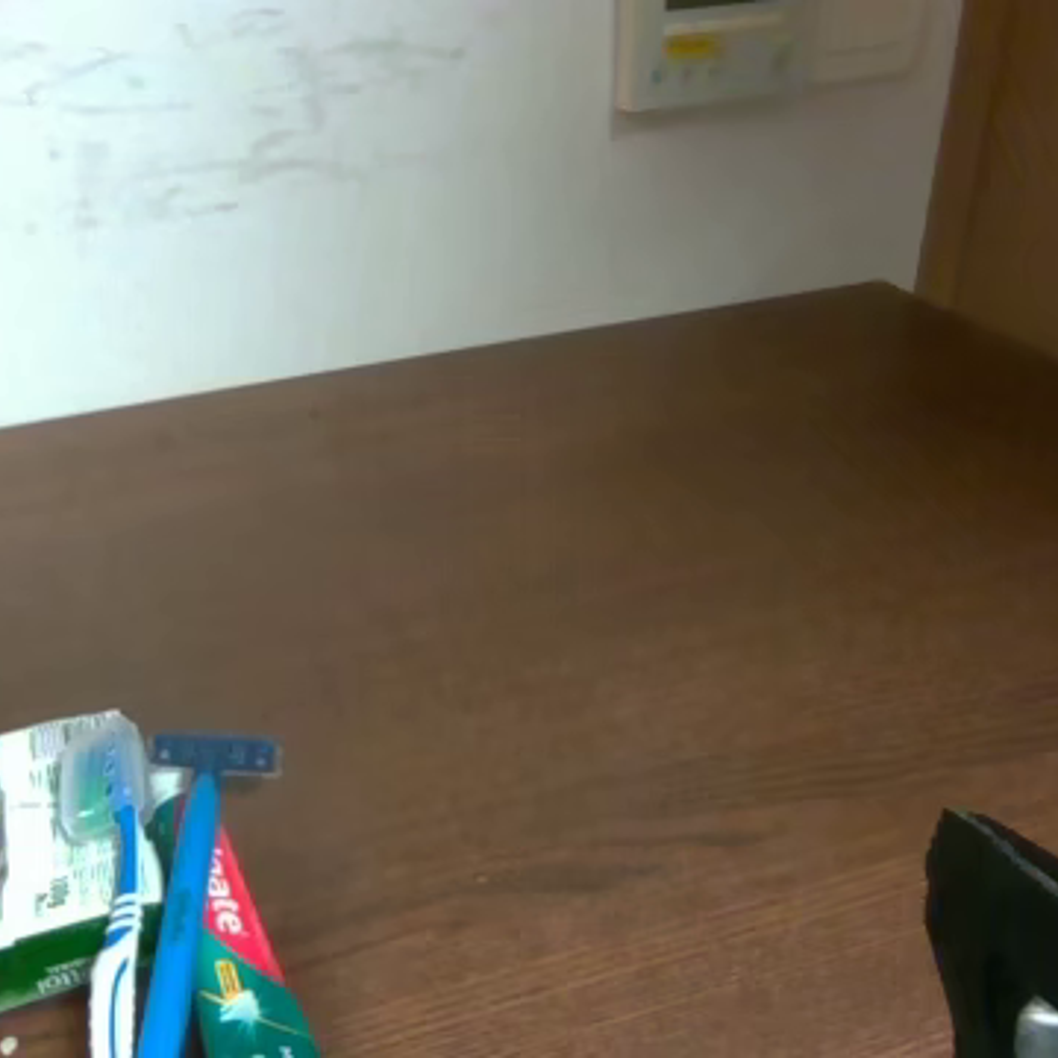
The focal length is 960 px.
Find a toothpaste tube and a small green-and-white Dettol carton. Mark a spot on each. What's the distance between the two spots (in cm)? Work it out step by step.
Toothpaste tube: at (239, 953), depth ≈ 25.6 cm
Small green-and-white Dettol carton: at (36, 877), depth ≈ 26.7 cm
Gap in the image plane ≈ 6.1 cm
Depth gap = 26.7 - 25.6 = 1.1 cm
Straight-line distance = √(gap in the image plane² + depth gap²) = √(6.1² + 1.1²) = 6.2 cm
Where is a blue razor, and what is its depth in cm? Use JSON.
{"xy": [213, 753], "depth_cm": 30.5}
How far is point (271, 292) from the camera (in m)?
0.595
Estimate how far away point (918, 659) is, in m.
0.363
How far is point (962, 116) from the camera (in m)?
0.654
